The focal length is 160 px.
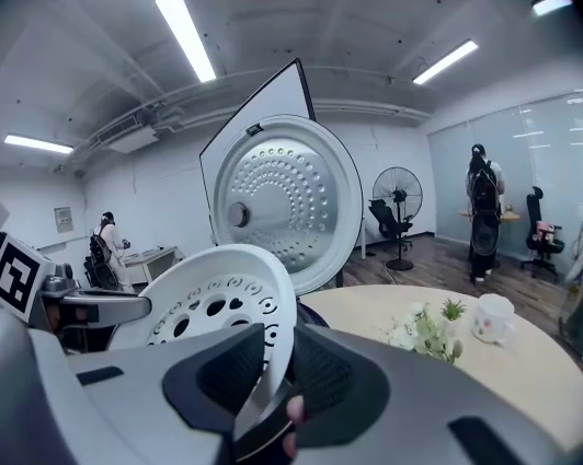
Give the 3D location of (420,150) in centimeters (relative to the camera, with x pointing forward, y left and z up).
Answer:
(303.5, -289.2, 187.2)

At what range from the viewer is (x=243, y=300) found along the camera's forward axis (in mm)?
157

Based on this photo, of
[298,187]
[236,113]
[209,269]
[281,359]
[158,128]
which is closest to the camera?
[281,359]

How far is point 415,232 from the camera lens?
325.4 centimetres

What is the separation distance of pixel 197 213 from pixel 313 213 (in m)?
3.155

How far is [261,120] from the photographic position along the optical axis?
213mm

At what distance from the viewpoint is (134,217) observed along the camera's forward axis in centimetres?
264.6

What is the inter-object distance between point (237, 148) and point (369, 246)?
11.226ft

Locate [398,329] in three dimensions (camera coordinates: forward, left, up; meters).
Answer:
(0.295, -0.239, -0.209)

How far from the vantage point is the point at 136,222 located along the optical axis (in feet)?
8.747

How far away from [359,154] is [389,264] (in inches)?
83.05

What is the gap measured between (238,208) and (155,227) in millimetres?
3626

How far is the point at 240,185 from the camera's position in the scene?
0.873 feet

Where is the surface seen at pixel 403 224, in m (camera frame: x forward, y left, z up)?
(2.644, -1.983, 0.157)

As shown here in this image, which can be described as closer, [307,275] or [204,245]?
[307,275]

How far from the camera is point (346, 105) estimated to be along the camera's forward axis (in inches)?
96.08

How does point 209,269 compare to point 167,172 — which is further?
point 167,172

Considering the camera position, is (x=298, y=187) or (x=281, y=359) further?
(x=298, y=187)

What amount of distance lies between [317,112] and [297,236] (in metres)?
3.252

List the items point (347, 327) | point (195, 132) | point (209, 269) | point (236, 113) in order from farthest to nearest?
point (195, 132), point (236, 113), point (347, 327), point (209, 269)

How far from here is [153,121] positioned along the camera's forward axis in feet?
6.499

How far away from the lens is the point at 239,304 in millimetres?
160

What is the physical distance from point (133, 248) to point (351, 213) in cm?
436.7
